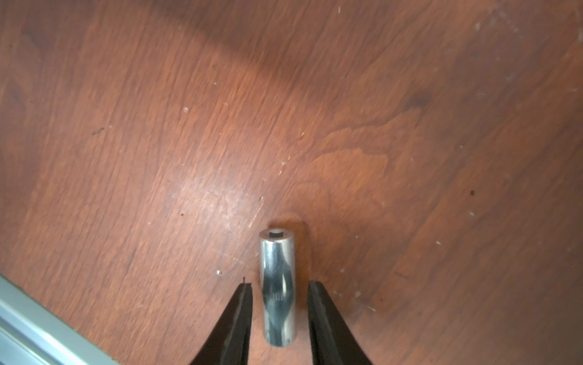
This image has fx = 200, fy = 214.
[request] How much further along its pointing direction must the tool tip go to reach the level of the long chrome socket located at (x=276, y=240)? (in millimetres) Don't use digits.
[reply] Eight millimetres
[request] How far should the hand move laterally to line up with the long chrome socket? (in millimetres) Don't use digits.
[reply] Left three millimetres
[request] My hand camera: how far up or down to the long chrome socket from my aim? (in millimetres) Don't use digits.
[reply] Up twenty-four millimetres
